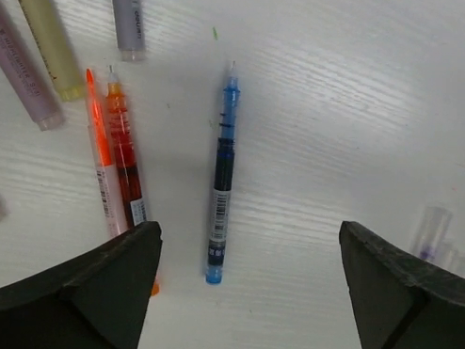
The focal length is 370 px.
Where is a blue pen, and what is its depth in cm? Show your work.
Position in the image: (225, 159)
Edge pixels: (213, 283), (234, 63)
Size in pixels = sqrt((234 - 213)**2 + (283 - 63)**2) = 221 px
Actual size ~ 12.3 cm
Distance = focal length * actual size / size in pixels = 370 * 12.3 / 221 = 20.6 cm
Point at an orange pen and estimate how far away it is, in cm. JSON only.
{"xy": [107, 178], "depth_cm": 18.0}
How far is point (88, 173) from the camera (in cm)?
18.4
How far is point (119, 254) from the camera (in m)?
0.11
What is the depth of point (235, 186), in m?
0.20
